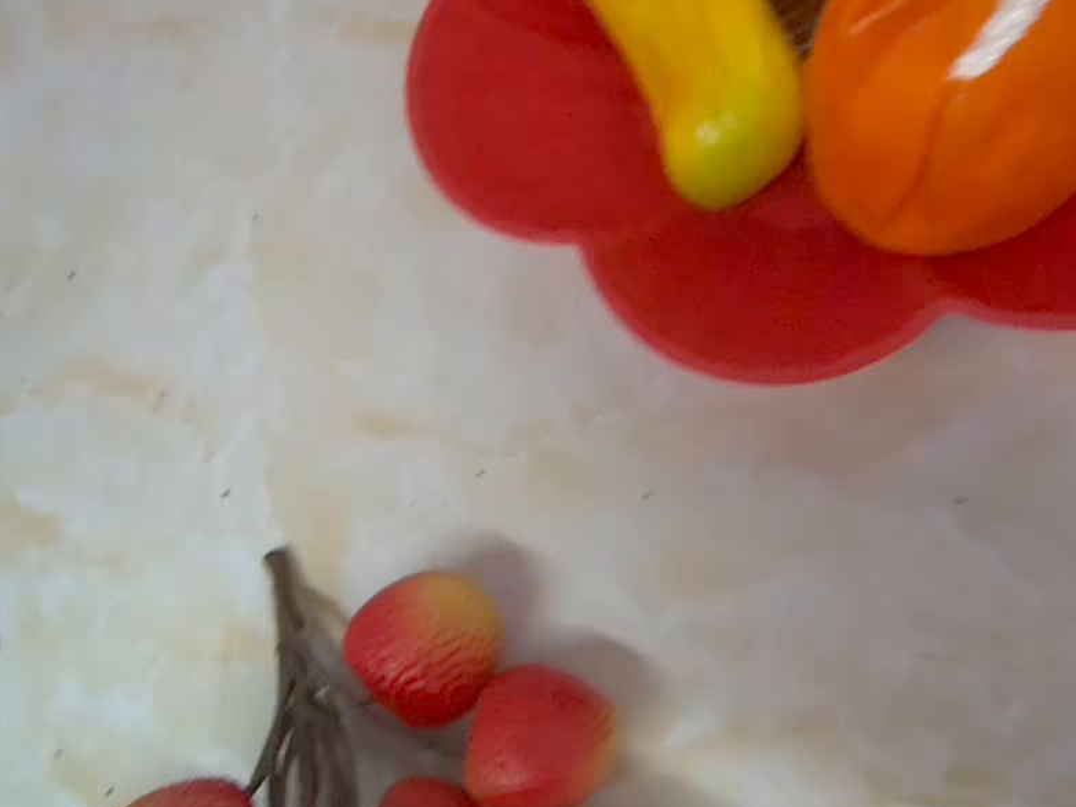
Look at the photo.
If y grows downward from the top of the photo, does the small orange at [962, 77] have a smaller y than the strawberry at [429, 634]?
yes
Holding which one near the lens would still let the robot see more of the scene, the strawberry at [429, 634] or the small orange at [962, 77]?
the strawberry
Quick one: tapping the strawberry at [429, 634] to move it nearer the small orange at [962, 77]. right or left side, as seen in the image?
left
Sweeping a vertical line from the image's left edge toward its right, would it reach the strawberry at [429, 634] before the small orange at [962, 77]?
yes
